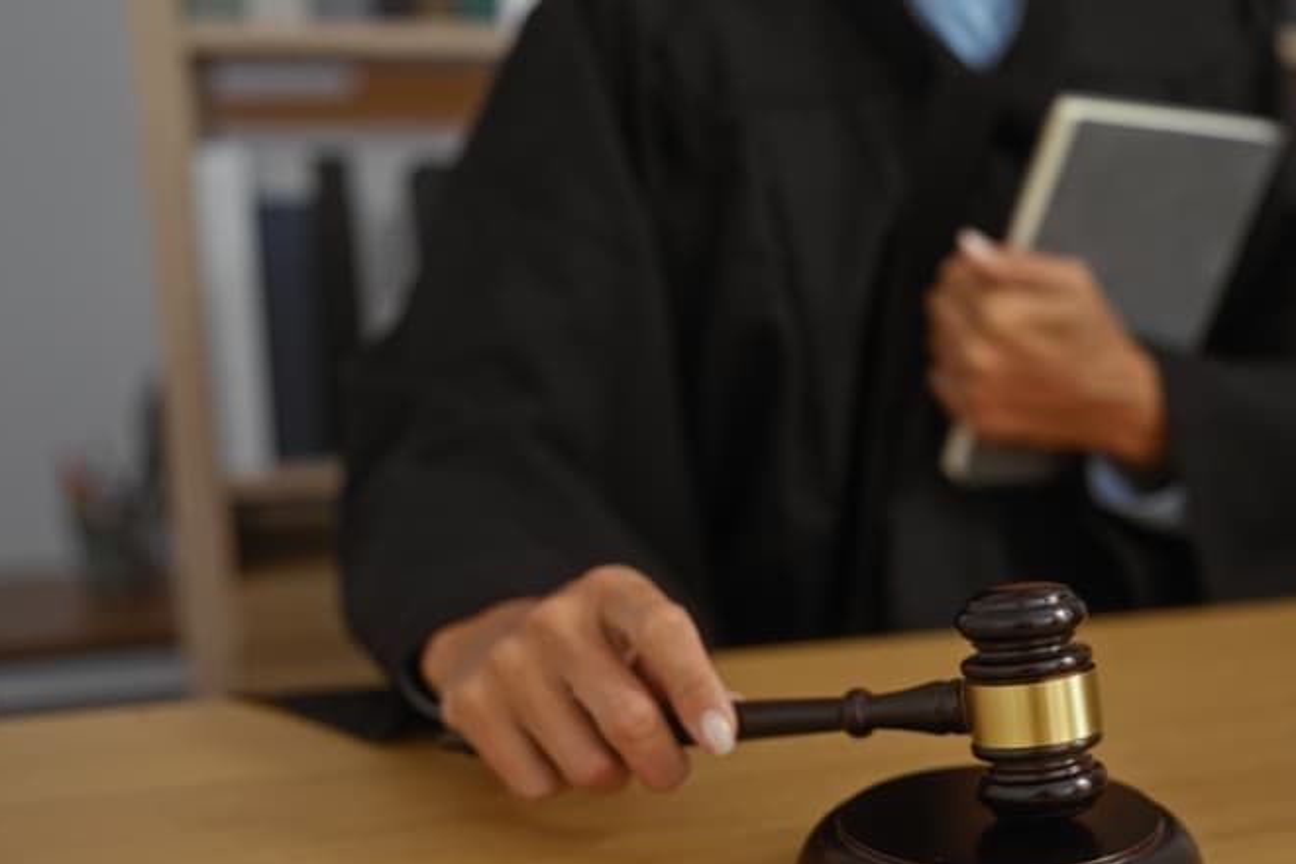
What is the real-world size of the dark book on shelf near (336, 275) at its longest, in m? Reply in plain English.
It's about 0.21 meters long.
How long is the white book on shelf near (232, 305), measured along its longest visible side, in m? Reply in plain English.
around 0.24 meters
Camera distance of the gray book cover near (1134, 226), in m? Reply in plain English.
Depth: 1.40 meters.
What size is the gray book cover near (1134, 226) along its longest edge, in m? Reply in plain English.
It comes to about 0.23 meters.
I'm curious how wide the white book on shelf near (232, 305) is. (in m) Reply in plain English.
0.05 meters, roughly.
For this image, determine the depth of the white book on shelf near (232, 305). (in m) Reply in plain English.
Depth: 1.89 meters.
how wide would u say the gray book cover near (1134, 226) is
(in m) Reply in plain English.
0.12 meters, roughly.
